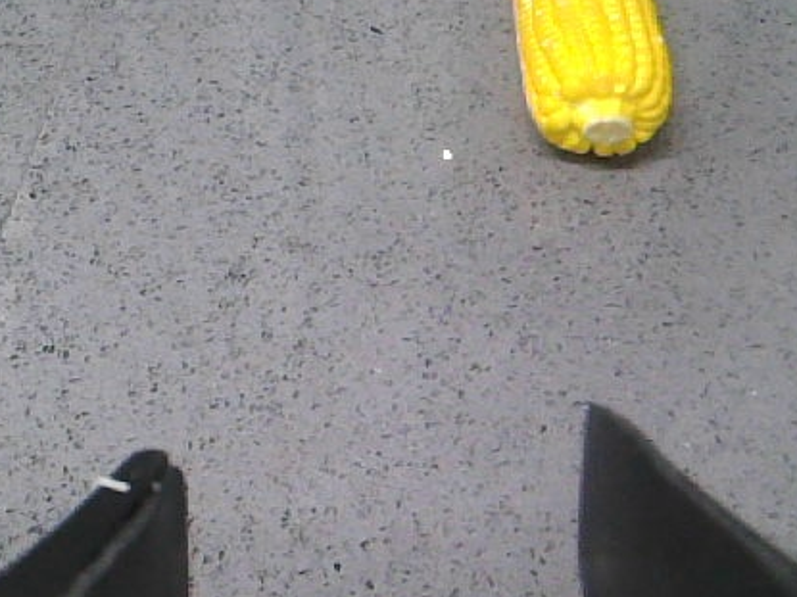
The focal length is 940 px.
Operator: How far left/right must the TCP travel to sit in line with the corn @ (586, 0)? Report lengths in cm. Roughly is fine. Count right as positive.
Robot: 7
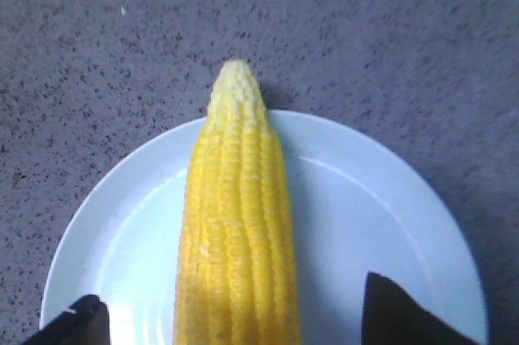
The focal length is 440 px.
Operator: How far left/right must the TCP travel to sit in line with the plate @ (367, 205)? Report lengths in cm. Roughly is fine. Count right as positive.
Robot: 6
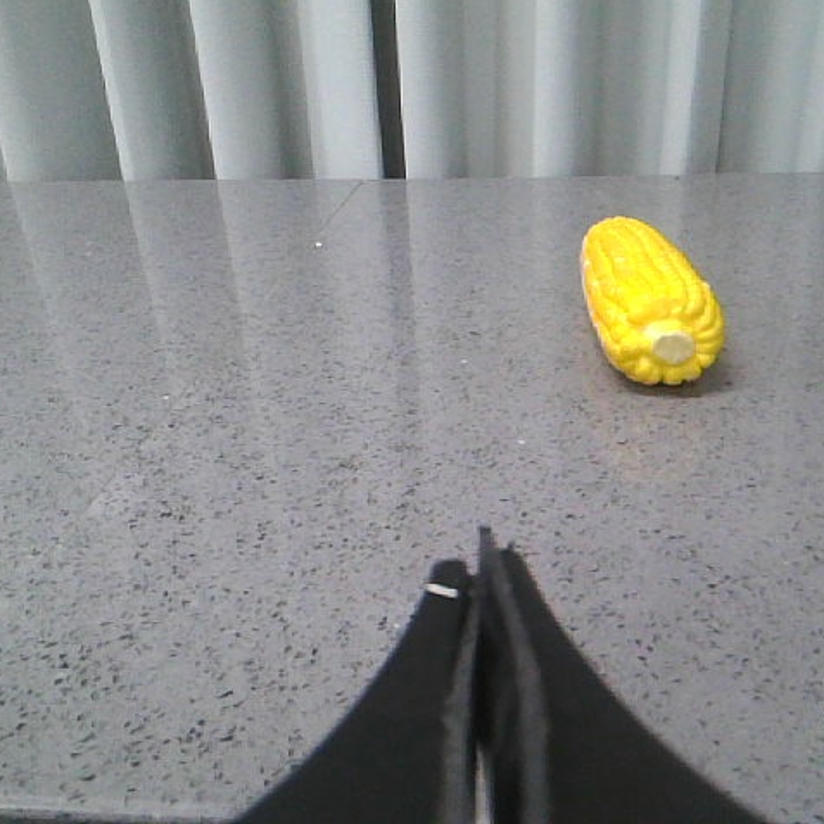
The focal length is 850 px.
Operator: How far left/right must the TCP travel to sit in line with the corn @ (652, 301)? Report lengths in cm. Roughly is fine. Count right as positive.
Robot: 7
